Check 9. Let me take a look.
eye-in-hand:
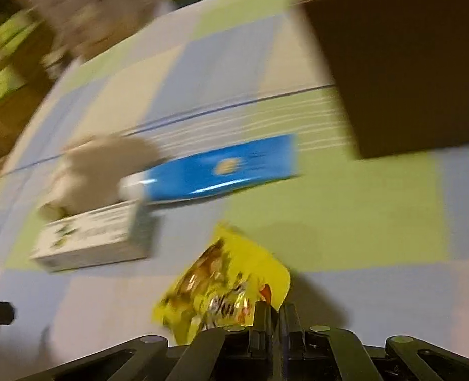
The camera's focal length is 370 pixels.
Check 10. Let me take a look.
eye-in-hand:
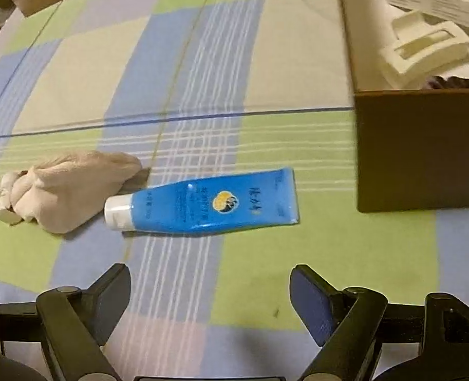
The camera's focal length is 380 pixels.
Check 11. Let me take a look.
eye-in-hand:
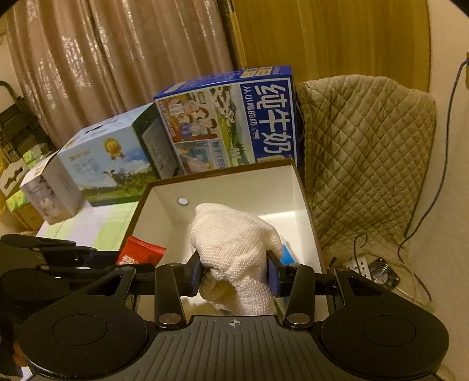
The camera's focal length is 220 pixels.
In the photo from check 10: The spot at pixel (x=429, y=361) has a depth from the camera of 0.061 m.
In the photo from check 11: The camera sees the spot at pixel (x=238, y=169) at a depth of 0.338 m.
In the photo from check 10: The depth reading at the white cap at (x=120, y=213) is 0.274 m.
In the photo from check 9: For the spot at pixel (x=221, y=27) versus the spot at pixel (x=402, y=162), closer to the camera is the spot at pixel (x=402, y=162).
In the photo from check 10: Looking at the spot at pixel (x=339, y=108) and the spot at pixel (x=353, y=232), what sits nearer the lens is the spot at pixel (x=353, y=232).
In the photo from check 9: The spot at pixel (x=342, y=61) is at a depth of 0.185 m.
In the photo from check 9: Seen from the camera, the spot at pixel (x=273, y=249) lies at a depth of 0.231 m.
